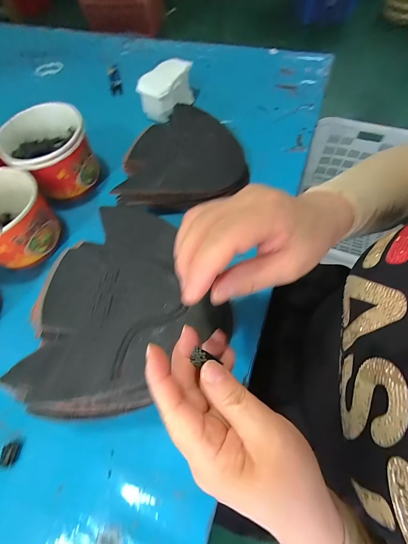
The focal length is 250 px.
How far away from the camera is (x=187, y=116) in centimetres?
41.6

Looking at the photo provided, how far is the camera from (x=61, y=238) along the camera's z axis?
0.383 metres

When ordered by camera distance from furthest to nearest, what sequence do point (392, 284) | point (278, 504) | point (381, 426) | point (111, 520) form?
point (111, 520) > point (392, 284) > point (381, 426) > point (278, 504)

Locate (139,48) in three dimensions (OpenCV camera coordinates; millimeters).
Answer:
(-155, -533, 606)

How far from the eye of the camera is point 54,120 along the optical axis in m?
0.389

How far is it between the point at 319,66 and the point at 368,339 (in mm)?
612

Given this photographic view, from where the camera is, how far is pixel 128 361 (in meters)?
0.219

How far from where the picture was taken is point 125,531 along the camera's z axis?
0.233 metres

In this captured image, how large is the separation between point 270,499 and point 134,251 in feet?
0.734

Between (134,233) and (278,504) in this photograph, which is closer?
(278,504)

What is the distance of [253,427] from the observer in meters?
0.147

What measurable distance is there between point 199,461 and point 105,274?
183mm

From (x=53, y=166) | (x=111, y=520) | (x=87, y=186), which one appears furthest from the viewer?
(x=87, y=186)

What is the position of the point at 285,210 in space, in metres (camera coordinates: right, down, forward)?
(0.047, -0.036, 0.148)

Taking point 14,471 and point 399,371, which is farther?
point 14,471

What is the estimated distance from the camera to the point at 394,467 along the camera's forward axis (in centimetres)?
15.4

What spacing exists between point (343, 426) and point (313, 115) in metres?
0.512

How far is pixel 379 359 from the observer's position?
18.0 centimetres

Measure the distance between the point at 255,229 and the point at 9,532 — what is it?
35.3 centimetres

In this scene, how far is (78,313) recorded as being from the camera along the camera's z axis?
0.797 feet

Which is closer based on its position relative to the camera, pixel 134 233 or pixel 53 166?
pixel 134 233

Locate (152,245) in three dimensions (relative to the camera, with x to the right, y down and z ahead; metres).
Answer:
(-0.055, -0.028, 0.270)

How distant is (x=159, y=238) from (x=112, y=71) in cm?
52.9
